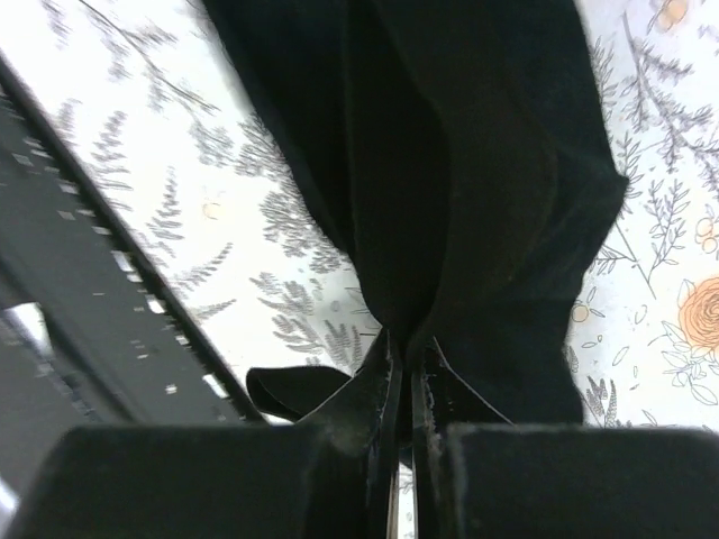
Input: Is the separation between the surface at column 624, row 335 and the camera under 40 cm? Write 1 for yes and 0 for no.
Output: 1
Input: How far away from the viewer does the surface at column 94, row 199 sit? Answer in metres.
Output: It's about 0.232 m away.
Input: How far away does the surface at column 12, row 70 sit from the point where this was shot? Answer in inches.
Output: The depth is 8.7 in.
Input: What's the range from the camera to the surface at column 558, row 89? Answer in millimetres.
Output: Maybe 215 mm.
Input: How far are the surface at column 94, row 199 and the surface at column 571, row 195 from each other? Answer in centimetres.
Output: Roughly 21.8 cm in a straight line.
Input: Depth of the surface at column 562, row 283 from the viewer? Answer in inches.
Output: That's 9.2 in.
